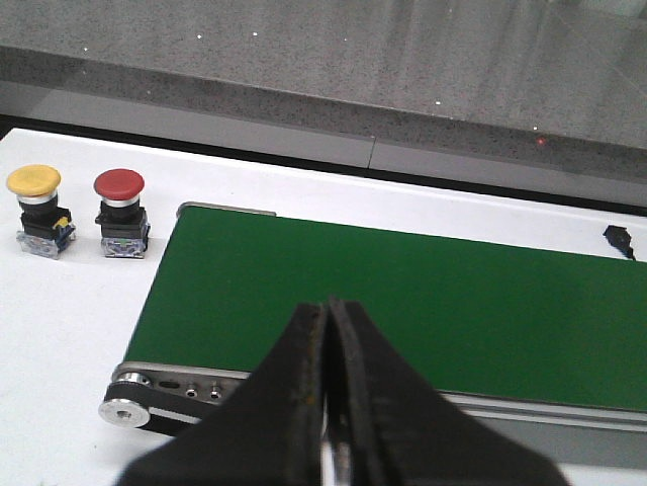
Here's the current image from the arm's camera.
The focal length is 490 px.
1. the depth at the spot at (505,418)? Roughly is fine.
325 mm
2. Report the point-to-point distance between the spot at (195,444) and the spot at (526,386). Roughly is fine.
309 mm
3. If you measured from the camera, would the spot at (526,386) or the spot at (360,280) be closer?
The spot at (526,386)
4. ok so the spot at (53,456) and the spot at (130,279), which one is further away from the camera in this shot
The spot at (130,279)
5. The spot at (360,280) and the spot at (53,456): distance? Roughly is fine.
230 mm
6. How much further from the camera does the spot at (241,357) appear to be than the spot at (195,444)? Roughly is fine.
245 mm
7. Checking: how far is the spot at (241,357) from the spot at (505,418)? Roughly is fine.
176 mm
